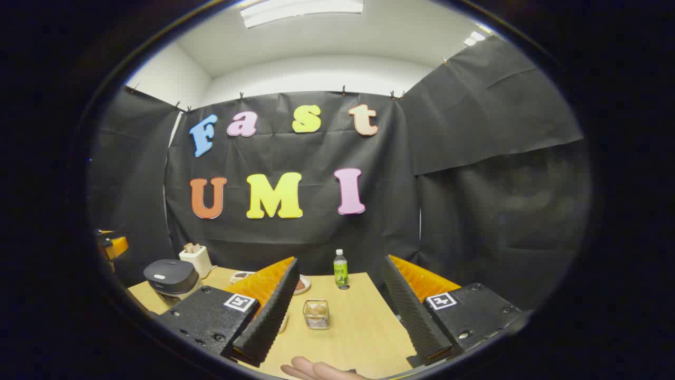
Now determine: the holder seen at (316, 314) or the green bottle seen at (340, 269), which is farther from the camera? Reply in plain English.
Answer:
When the holder seen at (316, 314) and the green bottle seen at (340, 269) are compared by camera distance, the farther is the green bottle.
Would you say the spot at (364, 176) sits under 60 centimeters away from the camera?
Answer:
no
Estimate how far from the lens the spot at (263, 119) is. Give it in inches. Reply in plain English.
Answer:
The spot at (263, 119) is at a depth of 40.3 inches.
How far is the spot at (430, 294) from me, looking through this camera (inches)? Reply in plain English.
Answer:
The range from the camera to the spot at (430, 294) is 3.1 inches.
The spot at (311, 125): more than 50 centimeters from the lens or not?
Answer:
yes
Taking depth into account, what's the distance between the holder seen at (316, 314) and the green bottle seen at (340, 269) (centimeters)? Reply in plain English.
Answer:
The real-world distance between the holder seen at (316, 314) and the green bottle seen at (340, 269) is approximately 33.9 centimeters.
